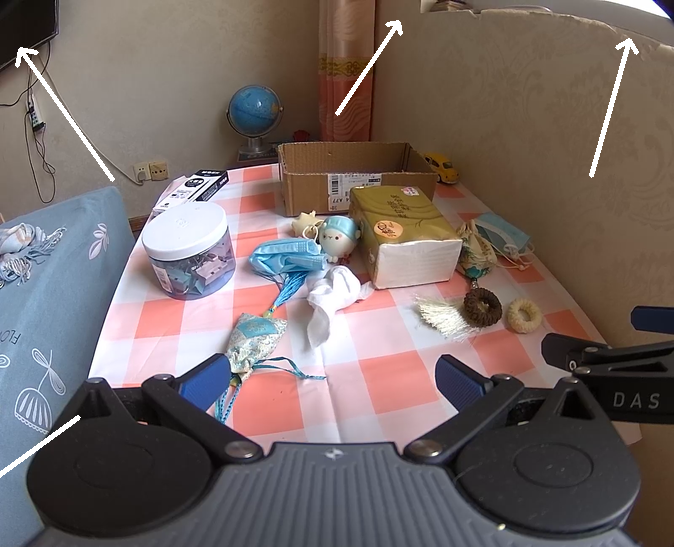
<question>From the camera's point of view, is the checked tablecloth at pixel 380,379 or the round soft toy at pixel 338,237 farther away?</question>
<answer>the round soft toy</answer>
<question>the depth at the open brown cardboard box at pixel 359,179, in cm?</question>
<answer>~41.5 centimetres</answer>
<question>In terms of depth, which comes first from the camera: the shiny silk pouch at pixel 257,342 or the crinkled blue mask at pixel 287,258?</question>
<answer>the shiny silk pouch</answer>
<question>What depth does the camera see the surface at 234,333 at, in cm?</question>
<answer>~26.8 centimetres</answer>
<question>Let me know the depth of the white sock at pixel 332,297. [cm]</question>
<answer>~27.8 centimetres</answer>
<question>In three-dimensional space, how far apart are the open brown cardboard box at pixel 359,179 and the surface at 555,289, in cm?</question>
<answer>~30.8 centimetres</answer>
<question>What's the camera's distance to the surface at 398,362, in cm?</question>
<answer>~26.8 centimetres</answer>
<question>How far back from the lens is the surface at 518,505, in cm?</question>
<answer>~3.8 centimetres</answer>
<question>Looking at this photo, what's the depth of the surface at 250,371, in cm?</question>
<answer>~24.7 centimetres</answer>
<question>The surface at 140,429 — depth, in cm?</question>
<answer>~5.9 centimetres</answer>
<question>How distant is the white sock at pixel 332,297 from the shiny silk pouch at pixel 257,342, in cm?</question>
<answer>~7.7 centimetres</answer>
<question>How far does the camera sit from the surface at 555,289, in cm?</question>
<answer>~34.0 centimetres</answer>
